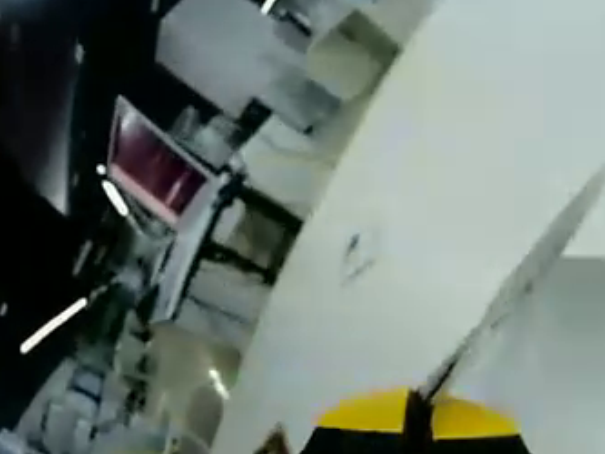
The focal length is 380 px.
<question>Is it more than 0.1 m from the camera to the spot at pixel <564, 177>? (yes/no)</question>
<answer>Yes</answer>
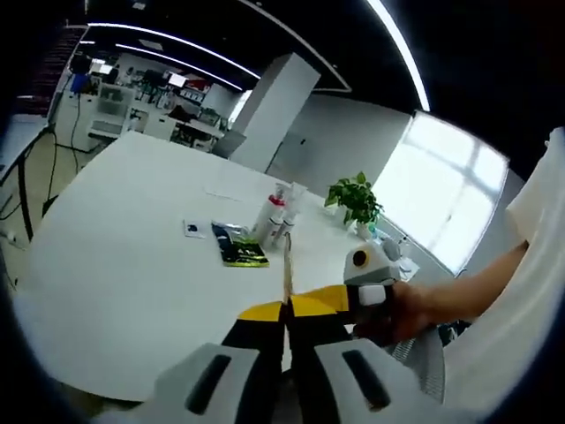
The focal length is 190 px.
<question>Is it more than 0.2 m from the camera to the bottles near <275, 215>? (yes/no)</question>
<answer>Yes</answer>
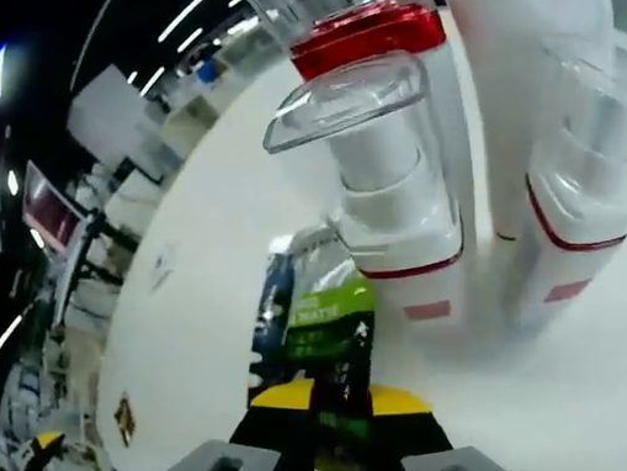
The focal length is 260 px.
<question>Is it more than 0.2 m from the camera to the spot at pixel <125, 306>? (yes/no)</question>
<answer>Yes</answer>
